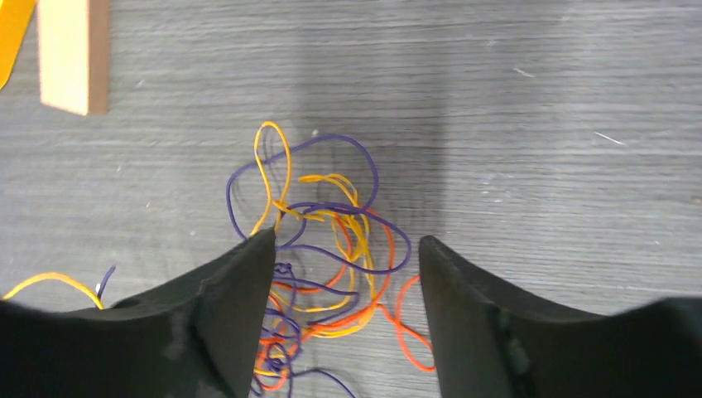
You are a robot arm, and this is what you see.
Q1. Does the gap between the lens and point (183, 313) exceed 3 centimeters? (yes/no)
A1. yes

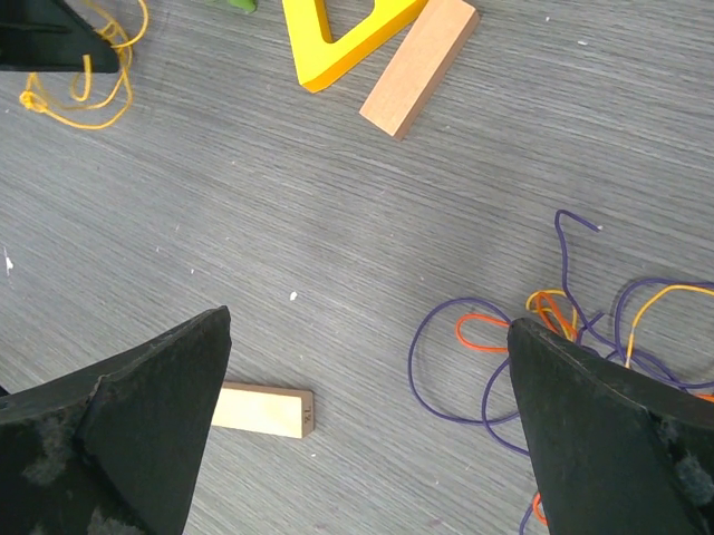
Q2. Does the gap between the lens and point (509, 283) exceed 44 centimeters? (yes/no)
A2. no

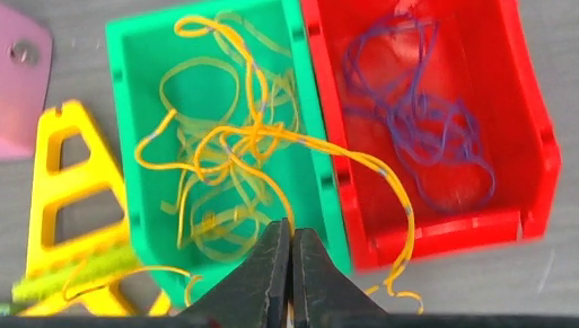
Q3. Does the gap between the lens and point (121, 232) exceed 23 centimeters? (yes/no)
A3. yes

